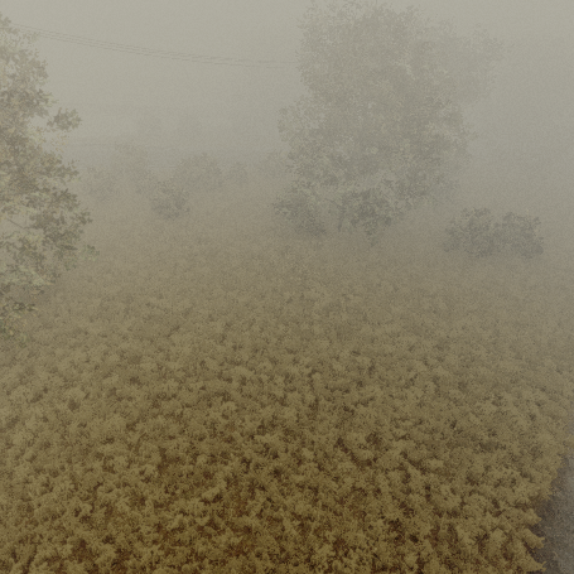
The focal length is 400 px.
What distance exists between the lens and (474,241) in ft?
101

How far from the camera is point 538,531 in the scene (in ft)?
42.5

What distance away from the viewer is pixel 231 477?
1262 centimetres

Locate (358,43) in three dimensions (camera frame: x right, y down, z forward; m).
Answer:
(3.95, -13.69, 23.26)

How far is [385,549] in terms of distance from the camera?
36.4ft

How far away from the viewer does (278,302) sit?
72.8ft

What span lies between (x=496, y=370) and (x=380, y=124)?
16.7m

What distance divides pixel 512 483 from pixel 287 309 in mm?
11863

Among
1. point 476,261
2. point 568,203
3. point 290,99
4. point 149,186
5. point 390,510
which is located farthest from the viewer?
point 290,99

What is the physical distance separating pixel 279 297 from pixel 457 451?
37.1ft

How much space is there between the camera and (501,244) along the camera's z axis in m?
34.1

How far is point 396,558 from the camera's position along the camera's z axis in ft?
37.4

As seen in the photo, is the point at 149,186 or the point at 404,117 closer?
the point at 404,117

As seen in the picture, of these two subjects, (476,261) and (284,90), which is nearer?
(476,261)

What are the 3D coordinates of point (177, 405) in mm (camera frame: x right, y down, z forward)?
(-4147, 4440, 14783)

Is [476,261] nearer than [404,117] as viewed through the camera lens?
No

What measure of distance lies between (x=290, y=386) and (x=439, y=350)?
335 inches

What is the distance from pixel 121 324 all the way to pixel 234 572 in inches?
457

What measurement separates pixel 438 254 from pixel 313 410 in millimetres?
19743

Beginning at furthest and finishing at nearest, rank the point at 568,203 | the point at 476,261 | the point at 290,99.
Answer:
the point at 290,99 → the point at 568,203 → the point at 476,261

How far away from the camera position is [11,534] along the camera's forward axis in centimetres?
987

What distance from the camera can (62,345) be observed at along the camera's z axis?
54.4 feet
